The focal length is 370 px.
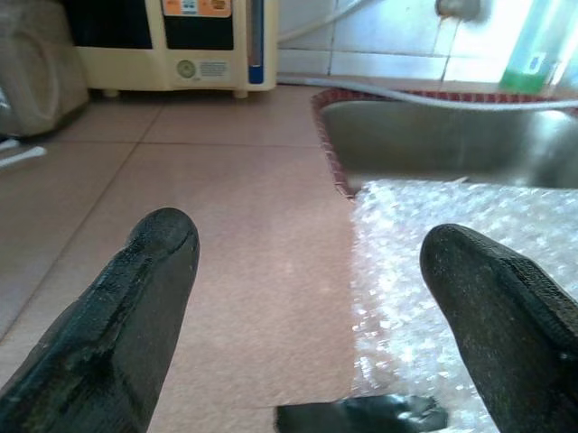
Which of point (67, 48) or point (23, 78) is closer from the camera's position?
point (23, 78)

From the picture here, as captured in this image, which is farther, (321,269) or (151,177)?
(151,177)

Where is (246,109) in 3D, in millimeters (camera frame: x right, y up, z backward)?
(-57, 130, -445)

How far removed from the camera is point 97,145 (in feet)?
1.135

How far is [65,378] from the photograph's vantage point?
5.1 centimetres

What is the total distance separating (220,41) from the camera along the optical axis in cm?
39.8

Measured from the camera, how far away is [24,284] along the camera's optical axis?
20.7 cm

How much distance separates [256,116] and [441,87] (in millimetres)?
331

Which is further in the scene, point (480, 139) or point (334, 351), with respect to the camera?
point (480, 139)

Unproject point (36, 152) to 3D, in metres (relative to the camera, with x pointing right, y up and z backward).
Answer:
(-0.215, 0.053, -0.300)

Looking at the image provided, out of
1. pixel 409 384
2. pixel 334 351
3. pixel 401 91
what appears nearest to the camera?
pixel 409 384

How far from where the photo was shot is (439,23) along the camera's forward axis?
1.849 feet

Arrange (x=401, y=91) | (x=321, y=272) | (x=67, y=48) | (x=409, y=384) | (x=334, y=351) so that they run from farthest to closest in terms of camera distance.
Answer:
(x=401, y=91) > (x=67, y=48) > (x=321, y=272) > (x=334, y=351) > (x=409, y=384)

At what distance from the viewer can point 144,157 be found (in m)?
0.335

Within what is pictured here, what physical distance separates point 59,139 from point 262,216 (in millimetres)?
234

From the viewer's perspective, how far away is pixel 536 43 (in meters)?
0.536

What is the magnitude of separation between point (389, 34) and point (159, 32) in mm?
359

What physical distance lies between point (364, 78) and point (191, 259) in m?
0.565

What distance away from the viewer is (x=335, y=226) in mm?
266

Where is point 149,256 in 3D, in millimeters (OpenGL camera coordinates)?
(-29, -9, -74)

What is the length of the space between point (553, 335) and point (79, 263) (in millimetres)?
240

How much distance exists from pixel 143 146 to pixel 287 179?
0.149m

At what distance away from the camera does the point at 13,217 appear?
25.5 cm
